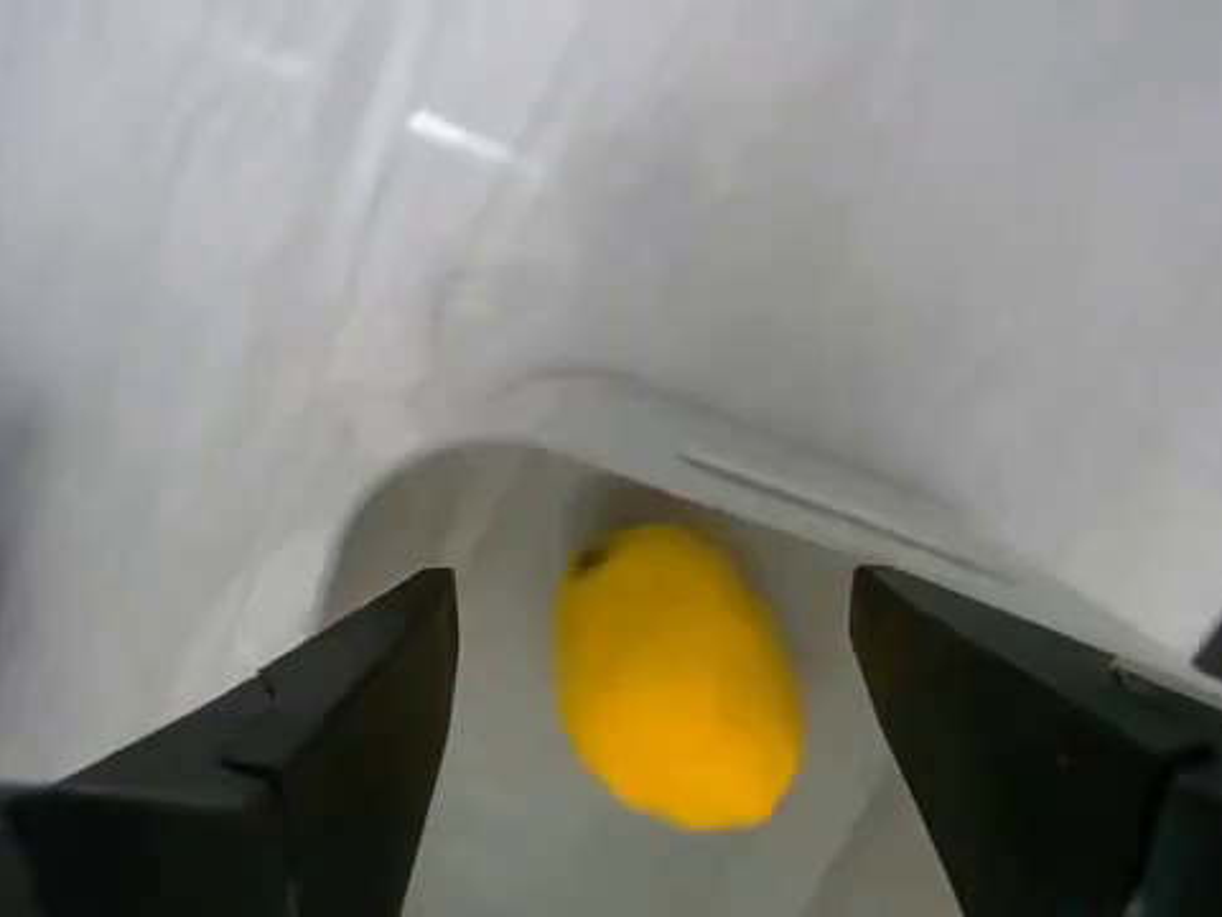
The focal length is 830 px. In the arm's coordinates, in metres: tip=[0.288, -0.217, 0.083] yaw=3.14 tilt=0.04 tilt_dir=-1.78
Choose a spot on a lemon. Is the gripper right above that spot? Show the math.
Lemon: pixel (675, 676)
Spot straight below the gripper: (618, 443)
Error right in the picture: about 0.009 m
Error up in the picture: about -0.033 m
Picture right, in the arm's axes = (cos(yaw), sin(yaw)) = (cos(3.14), sin(3.14)) = (-1.000, 0.002)
Picture up, in the arm's axes = (-sin(yaw), cos(yaw)) = (-0.002, -1.000)
Move = error right * picture right + error up * picture up = 0.009 * (-1.000, 0.002) + (-0.033) * (-0.002, -1.000) = (-0.009, 0.033) m
Target = tip + move = (0.288, -0.217) + (-0.009, 0.033) = (0.279, -0.184) m
Distance to move = sqrt((-0.009)^2 + 0.033^2) = 0.034 m
Lined up (within 0.02 m)? 0.034 >= 0.02, so no
